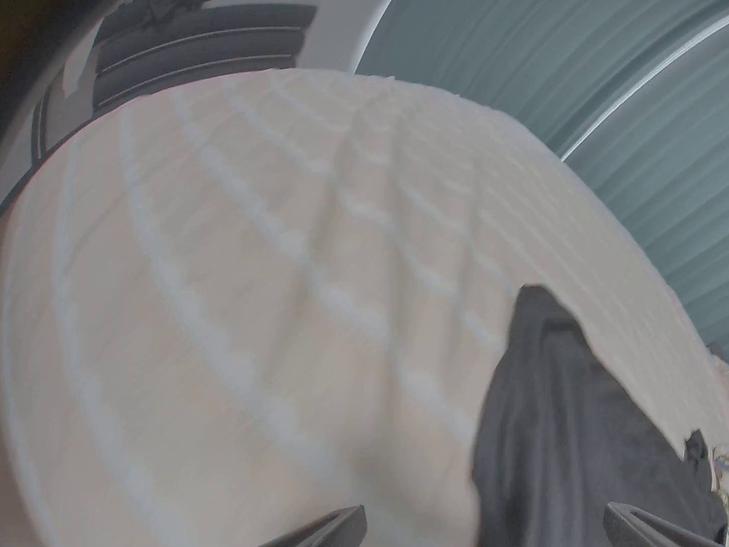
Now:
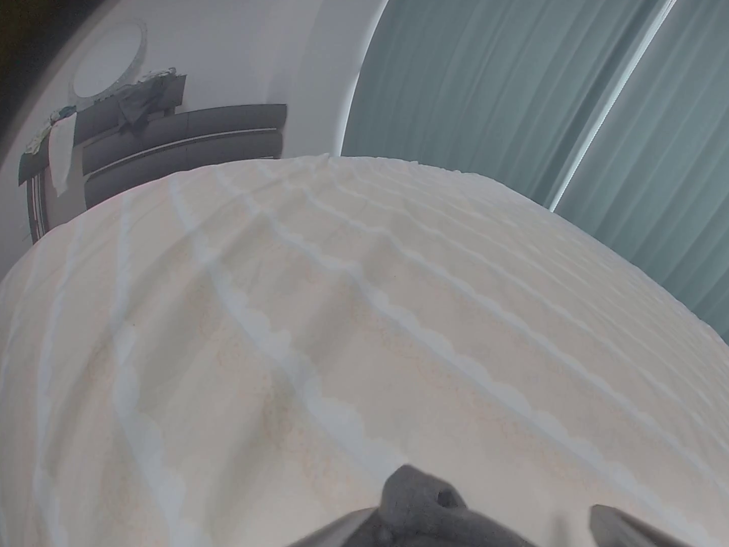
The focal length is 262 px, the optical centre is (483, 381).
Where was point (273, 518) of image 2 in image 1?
[477, 290]
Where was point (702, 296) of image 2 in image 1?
[677, 266]
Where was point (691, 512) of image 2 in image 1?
[625, 362]
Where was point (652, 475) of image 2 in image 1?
[606, 335]
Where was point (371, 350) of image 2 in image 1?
[491, 240]
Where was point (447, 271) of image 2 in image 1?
[510, 206]
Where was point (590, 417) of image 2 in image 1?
[579, 299]
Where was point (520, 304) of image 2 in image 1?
[547, 235]
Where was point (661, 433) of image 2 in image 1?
[613, 323]
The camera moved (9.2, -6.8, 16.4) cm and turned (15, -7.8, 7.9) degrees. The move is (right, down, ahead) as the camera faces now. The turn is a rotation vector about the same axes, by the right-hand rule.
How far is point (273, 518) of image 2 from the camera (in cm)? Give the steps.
Match in image 1: (477, 290)
Lens distortion: too large to triangulate
Estimated depth ≈ 7.0 cm
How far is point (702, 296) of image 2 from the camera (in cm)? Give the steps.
Match in image 1: (677, 266)
Lens distortion: too large to triangulate
Estimated depth ≈ 99.3 cm
